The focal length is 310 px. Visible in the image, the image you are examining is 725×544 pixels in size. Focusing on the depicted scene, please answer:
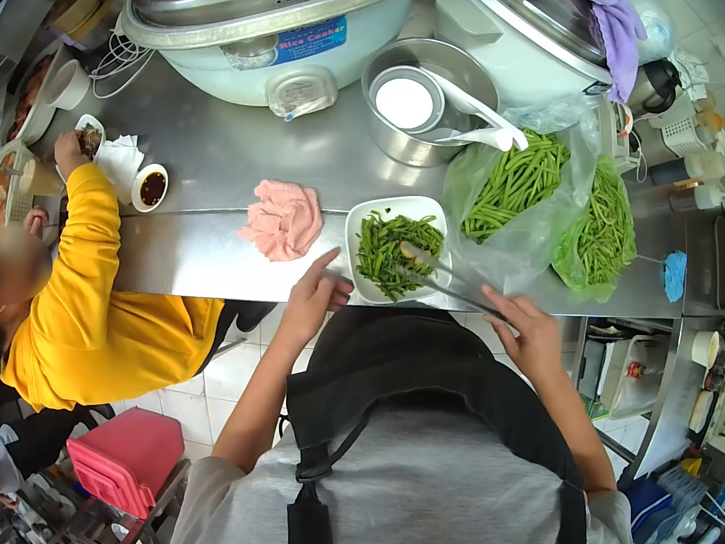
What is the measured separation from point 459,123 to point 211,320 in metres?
0.73

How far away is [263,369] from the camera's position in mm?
353

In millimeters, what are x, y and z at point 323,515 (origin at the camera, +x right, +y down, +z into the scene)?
(-24, 145, 142)

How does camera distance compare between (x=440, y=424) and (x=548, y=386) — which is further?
(x=548, y=386)

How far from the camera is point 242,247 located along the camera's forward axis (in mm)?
475

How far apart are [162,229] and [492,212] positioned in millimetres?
557

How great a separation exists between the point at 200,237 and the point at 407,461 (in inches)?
18.37

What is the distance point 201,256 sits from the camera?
47.3 centimetres

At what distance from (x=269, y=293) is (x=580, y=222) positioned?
52.3cm

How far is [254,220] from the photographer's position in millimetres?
468

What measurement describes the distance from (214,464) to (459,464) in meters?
0.25

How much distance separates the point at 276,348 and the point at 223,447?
0.15 m

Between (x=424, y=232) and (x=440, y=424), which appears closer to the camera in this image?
(x=440, y=424)

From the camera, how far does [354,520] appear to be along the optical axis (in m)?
0.14

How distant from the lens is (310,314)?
38.0 centimetres

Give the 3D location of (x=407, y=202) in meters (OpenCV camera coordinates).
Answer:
(0.069, -0.108, 0.467)

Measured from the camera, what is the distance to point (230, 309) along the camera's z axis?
853 millimetres

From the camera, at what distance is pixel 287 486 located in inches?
6.52

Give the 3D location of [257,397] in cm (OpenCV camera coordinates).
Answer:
(-12.5, 14.7, 33.0)

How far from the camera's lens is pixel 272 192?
461 mm

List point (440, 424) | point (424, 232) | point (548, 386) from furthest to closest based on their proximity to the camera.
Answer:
point (424, 232), point (548, 386), point (440, 424)

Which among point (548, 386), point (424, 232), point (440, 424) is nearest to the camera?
point (440, 424)
